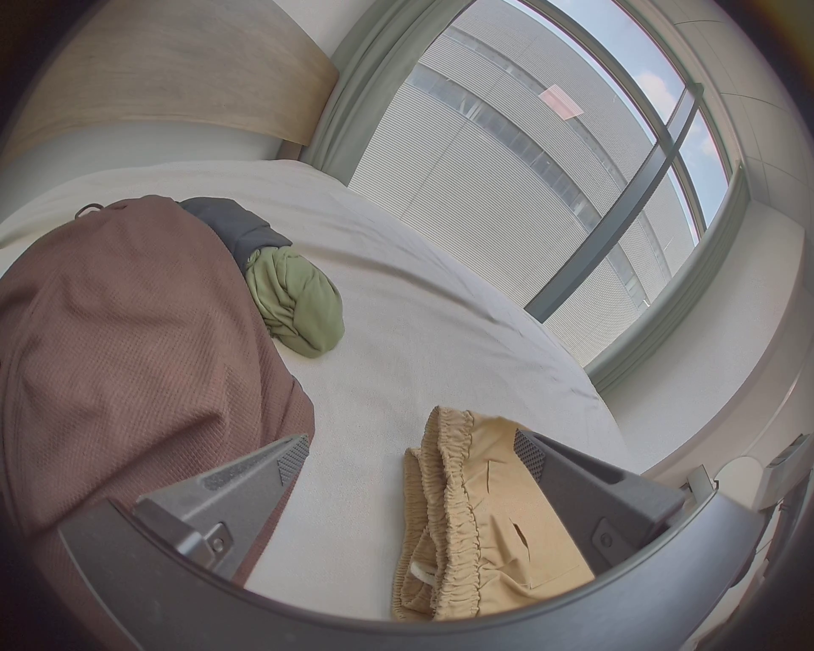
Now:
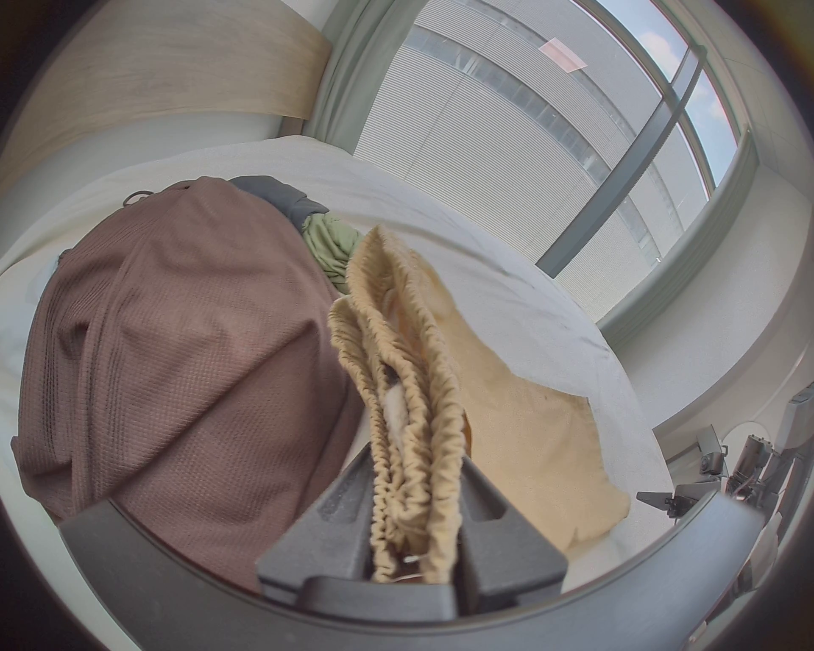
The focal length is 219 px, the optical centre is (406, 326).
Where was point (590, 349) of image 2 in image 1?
[580, 400]
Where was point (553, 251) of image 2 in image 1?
[543, 295]
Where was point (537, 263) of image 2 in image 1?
[526, 307]
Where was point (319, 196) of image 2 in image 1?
[289, 225]
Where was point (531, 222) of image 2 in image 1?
[522, 266]
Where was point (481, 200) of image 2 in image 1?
[473, 242]
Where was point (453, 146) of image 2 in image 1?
[447, 186]
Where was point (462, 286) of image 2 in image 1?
[441, 339]
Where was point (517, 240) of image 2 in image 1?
[506, 284]
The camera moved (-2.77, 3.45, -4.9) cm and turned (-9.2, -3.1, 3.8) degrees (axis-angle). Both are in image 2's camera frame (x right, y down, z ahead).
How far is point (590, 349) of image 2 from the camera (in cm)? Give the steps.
Match in image 1: (580, 400)
Lens distortion: too large to triangulate
Depth: about 65.1 cm
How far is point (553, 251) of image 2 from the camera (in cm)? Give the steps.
Match in image 1: (543, 295)
Lens distortion: too large to triangulate
Depth: about 122.0 cm
